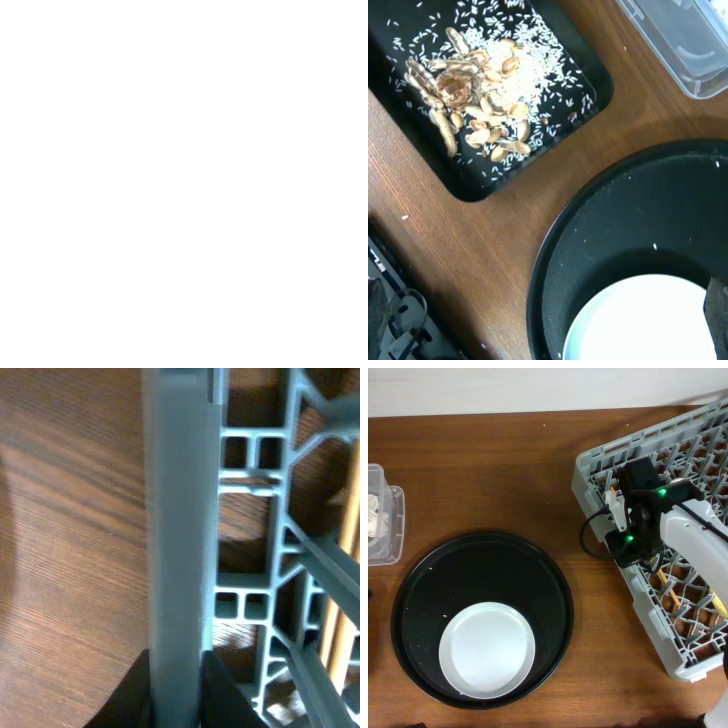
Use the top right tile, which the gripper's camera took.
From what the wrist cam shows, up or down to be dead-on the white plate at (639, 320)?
Down.

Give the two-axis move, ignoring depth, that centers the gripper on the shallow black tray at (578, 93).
Right 3.0 cm and up 0.2 cm.

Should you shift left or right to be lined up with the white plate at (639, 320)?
Right.

